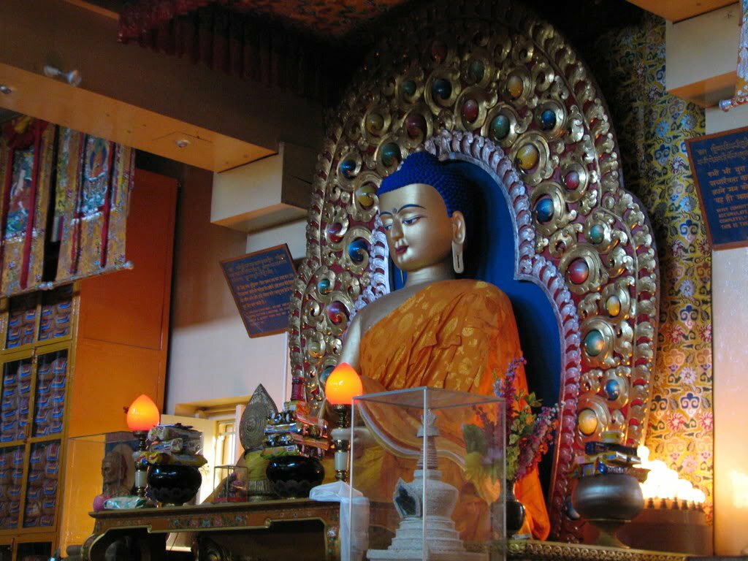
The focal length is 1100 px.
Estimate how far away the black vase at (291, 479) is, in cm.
384.0
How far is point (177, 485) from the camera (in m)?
4.176
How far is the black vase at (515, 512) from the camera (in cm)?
358.6
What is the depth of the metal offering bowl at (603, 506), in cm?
377.7
